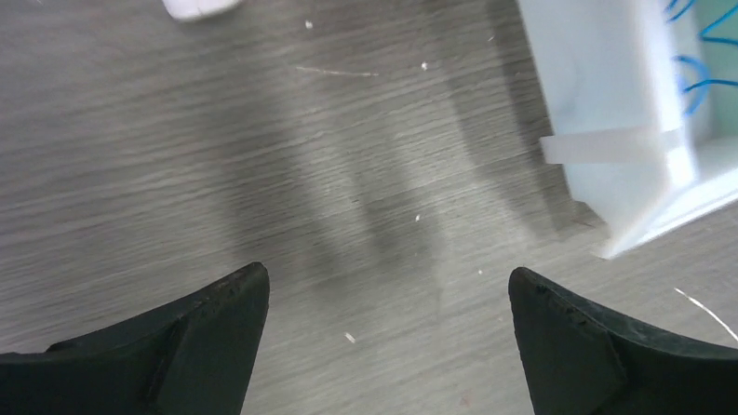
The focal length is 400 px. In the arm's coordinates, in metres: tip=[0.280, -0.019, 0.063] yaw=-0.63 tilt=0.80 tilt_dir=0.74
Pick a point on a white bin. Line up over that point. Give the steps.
White bin: at (659, 167)
Spot straight below the gripper: (368, 253)
Gap right in the picture ≈ 0.093 m
Gap up in the picture ≈ 0.038 m
Picture right, in the arm's axes = (cos(yaw), sin(yaw)) = (cos(-0.63), sin(-0.63)) = (0.808, -0.589)
Picture up, in the arm's axes = (-sin(yaw), cos(yaw)) = (0.589, 0.808)
Move = gap right · picture right + gap up · picture up = 0.093 · (0.808, -0.589) + 0.038 · (0.589, 0.808) = (0.098, -0.024) m
Target = tip + move = (0.280, -0.019) + (0.098, -0.024) = (0.378, -0.043) m
Length of the move = √(0.098² + (-0.024)²) = 0.101 m
Lined up already (within 0.02 m)? 0.101 ≥ 0.02, so no
